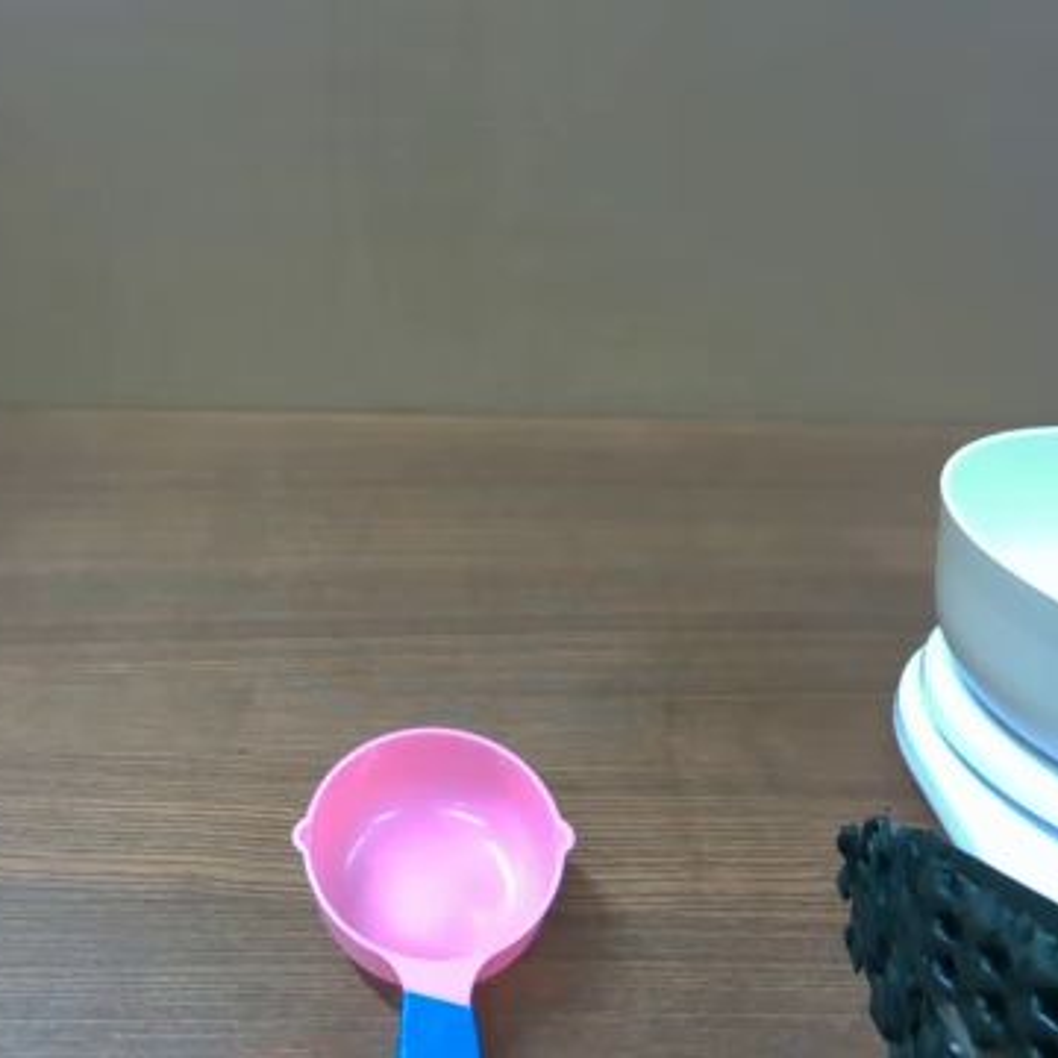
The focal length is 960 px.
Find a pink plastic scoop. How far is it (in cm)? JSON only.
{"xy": [436, 839], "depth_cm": 30.1}
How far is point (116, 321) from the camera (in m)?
0.601
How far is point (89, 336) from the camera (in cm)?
60.5
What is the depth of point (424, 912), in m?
0.283
